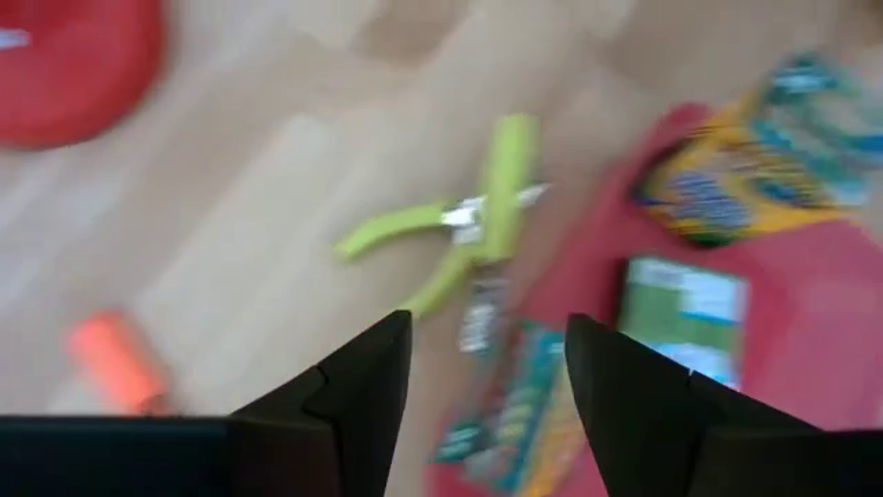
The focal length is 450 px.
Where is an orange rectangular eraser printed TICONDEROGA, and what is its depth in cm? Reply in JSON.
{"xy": [108, 349], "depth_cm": 23.6}
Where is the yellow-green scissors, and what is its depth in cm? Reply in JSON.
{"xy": [483, 220], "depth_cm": 24.3}
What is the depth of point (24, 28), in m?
0.237
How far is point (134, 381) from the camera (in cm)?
23.6
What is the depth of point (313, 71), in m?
0.286
